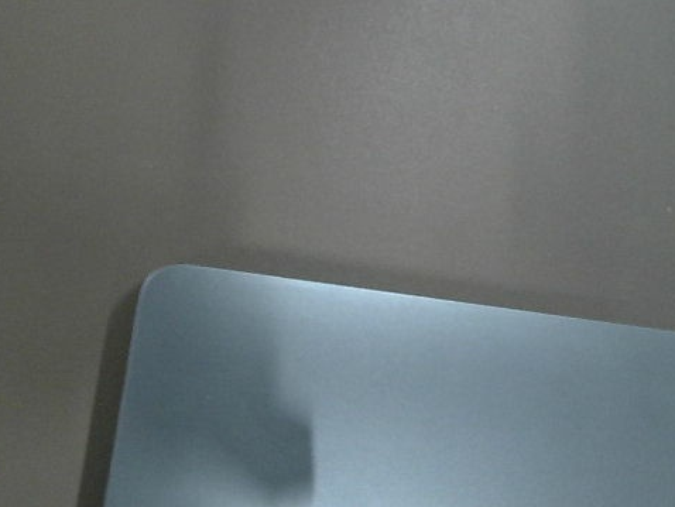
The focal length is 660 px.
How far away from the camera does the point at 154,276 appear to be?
183 millimetres

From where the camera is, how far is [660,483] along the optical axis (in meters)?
0.23

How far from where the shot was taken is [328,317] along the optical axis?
7.75 inches

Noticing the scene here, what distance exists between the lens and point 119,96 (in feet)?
0.62

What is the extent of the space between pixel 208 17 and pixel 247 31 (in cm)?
1.2

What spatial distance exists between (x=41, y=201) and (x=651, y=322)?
0.21 m

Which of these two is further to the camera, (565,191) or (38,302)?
(565,191)

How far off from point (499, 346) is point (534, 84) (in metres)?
0.10

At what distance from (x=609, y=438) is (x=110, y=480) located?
0.16 m

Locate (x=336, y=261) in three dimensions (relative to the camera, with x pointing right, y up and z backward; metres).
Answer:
(0.000, -0.003, -0.206)

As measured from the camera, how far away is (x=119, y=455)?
6.96 inches

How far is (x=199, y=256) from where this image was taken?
0.19 m

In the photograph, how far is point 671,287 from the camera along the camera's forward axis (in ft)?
0.81

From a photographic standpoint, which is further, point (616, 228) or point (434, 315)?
point (616, 228)

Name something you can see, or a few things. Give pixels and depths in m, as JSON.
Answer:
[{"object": "lid", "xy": [458, 422], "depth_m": 0.207}]

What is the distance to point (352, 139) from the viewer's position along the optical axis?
210 mm

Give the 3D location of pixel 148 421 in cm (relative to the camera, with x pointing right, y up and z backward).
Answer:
(-5.1, -4.5, -18.0)

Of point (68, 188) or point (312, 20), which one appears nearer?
point (68, 188)
